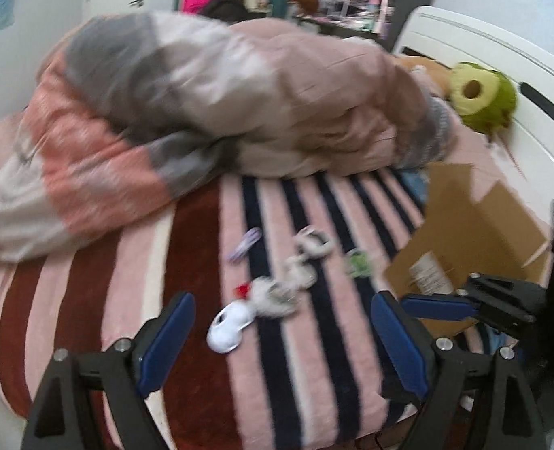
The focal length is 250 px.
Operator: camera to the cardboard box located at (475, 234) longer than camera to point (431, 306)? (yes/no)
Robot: yes
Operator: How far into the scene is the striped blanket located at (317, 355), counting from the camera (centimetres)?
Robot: about 24.6 cm
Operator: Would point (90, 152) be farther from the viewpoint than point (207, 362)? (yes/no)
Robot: yes
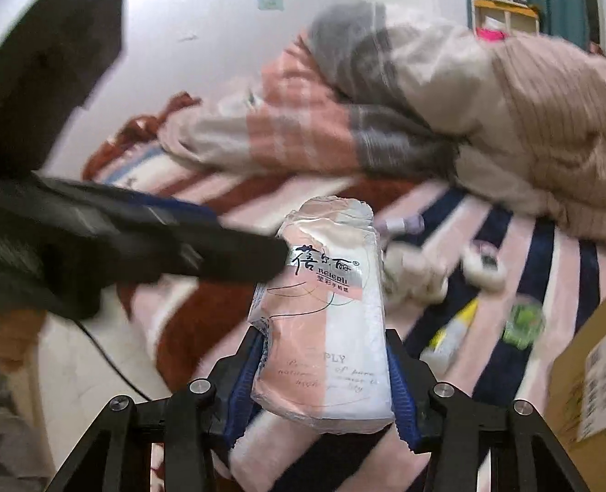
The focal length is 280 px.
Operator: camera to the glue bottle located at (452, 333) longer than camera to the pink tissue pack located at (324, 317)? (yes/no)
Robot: yes
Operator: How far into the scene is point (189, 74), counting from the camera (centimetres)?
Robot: about 179.4 cm
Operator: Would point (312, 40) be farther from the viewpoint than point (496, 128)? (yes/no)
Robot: yes
